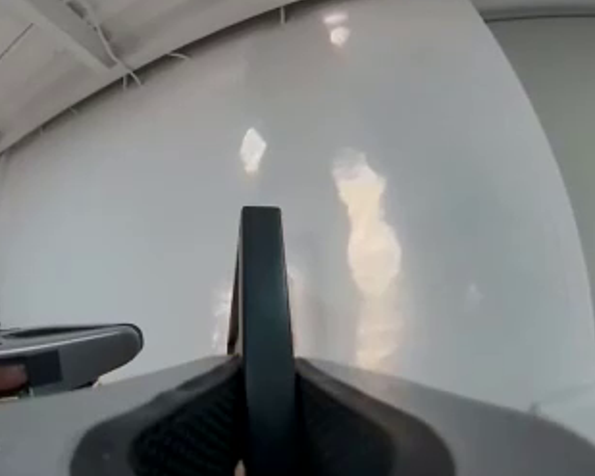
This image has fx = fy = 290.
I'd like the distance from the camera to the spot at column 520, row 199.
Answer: roughly 92 cm
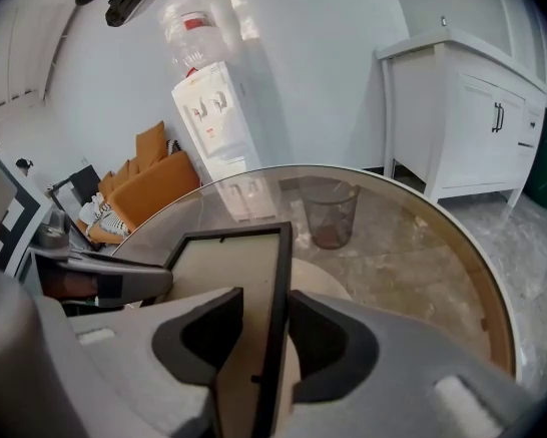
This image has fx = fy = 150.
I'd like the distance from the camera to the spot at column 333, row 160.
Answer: roughly 94 cm
